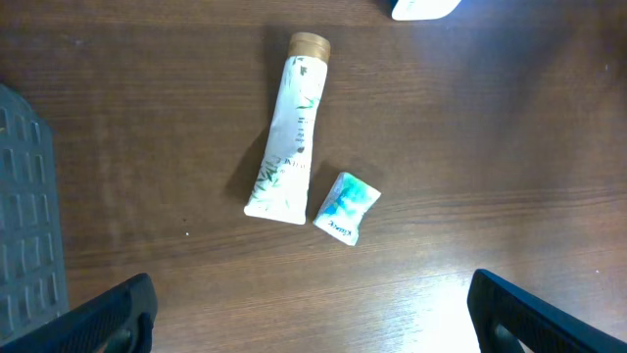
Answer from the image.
| vertical TCP jog to the grey ribbed bin near (33, 292) in wrist frame (m) | down 0.124 |
| lateral correction for the white tube near (277, 202) | left |
| TCP line-up move for the gold cap near (308, 44) (m) | left 0.007, up 0.049 |
| the white tube near (277, 202) observed depth (m) | 0.354 |
| the grey ribbed bin near (33, 292) left-right relation to gripper | left |
| gripper tip distance to the green packet near (351, 197) (m) | 0.273 |
